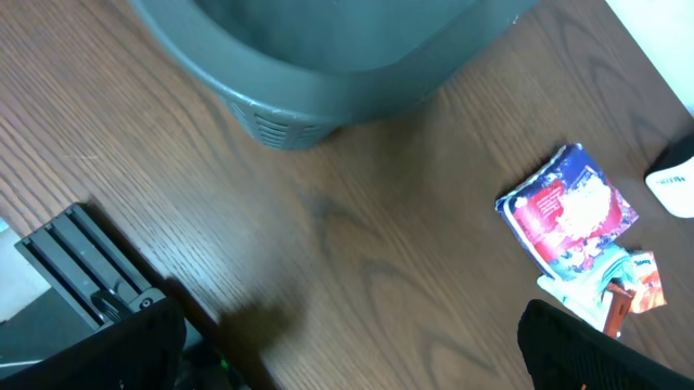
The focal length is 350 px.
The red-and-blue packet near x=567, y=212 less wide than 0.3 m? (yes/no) yes
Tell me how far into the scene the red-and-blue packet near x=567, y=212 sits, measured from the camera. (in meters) 0.406
